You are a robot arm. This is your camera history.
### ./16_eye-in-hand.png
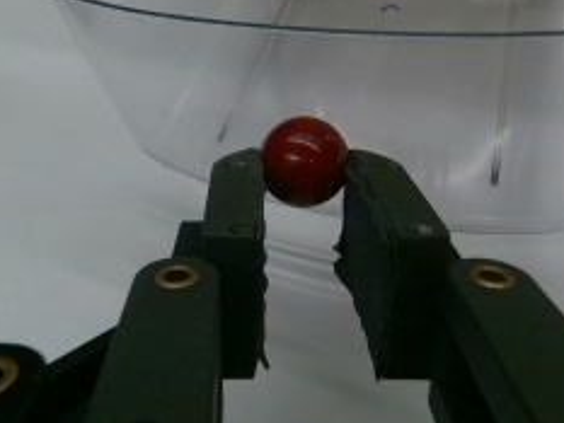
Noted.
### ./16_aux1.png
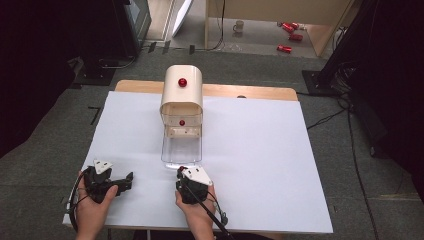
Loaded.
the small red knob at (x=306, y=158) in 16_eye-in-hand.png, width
Roughly 1.5 cm.

